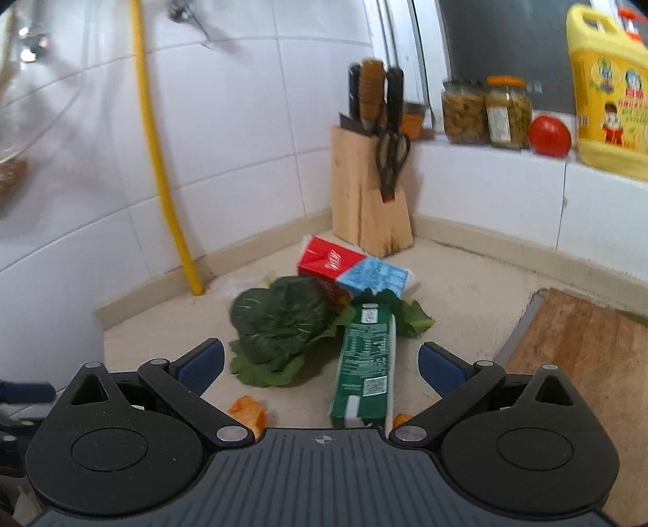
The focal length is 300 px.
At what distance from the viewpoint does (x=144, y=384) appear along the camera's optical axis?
72 mm

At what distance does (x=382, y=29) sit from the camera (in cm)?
53.6

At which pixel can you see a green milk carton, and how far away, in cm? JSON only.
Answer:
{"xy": [365, 364], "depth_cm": 22.2}

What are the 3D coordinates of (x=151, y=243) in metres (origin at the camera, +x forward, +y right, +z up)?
(0.441, -0.285, 0.050)

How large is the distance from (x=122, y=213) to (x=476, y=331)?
0.52 m

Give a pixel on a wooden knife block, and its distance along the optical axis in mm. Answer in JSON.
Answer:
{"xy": [369, 191], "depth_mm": 452}

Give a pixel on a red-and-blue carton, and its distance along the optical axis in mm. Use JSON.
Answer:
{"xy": [347, 264], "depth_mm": 298}

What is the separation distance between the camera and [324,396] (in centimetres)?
26.1

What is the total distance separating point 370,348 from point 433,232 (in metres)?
0.35

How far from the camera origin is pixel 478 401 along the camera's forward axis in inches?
2.59

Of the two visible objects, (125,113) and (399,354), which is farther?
(125,113)

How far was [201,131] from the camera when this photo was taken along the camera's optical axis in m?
0.43

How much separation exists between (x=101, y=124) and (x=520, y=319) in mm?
637

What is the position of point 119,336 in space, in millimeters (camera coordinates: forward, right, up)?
(385, -317, -97)

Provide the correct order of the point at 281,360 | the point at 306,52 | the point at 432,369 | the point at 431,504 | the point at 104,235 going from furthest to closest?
1. the point at 306,52
2. the point at 104,235
3. the point at 281,360
4. the point at 432,369
5. the point at 431,504

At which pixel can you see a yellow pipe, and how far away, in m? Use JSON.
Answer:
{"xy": [156, 155], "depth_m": 0.389}

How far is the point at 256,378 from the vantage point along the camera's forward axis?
285 millimetres

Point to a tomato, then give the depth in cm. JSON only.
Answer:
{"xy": [548, 136], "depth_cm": 30.4}

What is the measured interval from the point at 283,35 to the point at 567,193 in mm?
560

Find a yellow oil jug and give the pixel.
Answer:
(607, 92)

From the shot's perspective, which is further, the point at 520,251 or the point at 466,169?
the point at 466,169

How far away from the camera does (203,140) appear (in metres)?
0.44

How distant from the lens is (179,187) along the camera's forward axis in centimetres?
44.3
